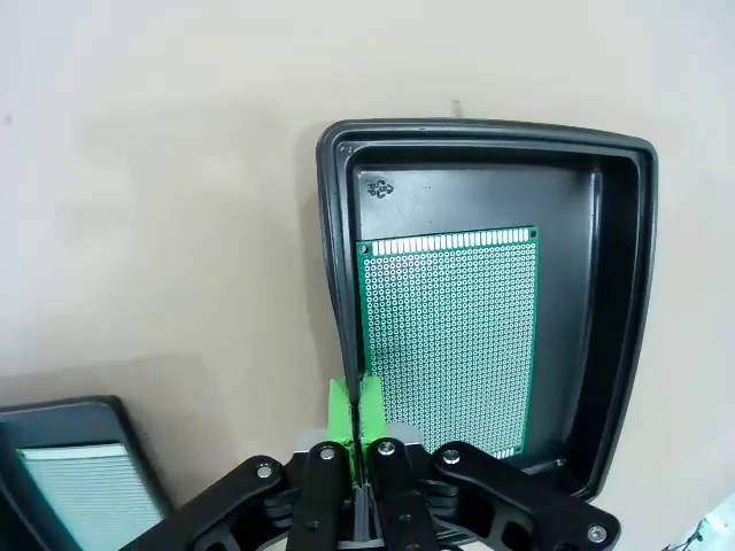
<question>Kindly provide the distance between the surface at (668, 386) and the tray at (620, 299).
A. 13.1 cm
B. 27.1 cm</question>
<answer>A.</answer>
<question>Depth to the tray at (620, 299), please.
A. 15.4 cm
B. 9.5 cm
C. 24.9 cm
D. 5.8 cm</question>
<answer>A.</answer>
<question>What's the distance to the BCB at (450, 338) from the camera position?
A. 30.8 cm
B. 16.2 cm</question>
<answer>B.</answer>
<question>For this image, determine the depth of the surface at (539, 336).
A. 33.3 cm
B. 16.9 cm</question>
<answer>B.</answer>
